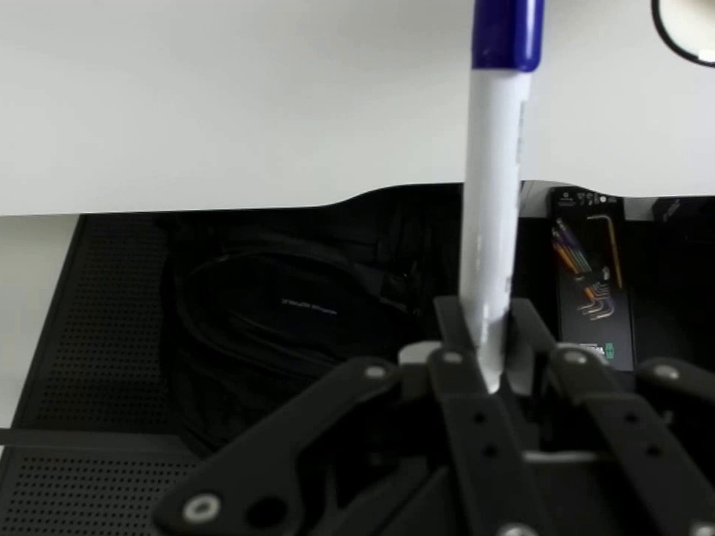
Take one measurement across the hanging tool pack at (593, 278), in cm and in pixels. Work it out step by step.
Real span ~ 8.6 cm
Endpoints: (558, 281), (622, 276)
Apparent span = sqrt((622 - 558)**2 + (281 - 276)**2) = 64 px
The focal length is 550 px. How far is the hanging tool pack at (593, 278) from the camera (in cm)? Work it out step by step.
Distance = focal length * real span / apparent span = 550 * 8.6 / 64 = 73.9 cm
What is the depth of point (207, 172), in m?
0.45
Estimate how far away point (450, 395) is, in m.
0.10
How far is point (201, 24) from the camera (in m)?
0.31
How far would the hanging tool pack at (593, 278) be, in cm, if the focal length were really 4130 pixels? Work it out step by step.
Distance = focal length * real span / apparent span = 4130 * 8.6 / 64 = 555.0 cm
